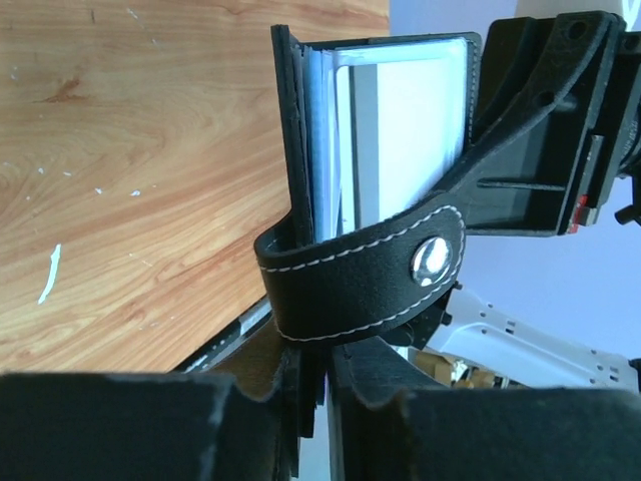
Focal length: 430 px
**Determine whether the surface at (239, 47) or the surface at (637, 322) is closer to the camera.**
The surface at (239, 47)

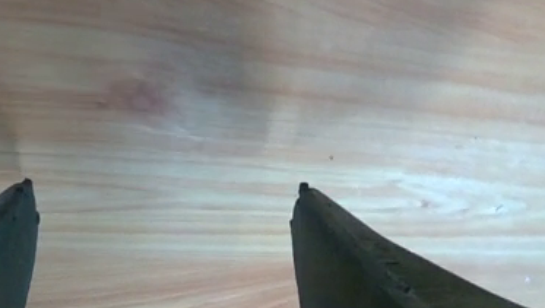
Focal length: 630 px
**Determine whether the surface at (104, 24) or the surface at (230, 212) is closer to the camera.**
The surface at (104, 24)

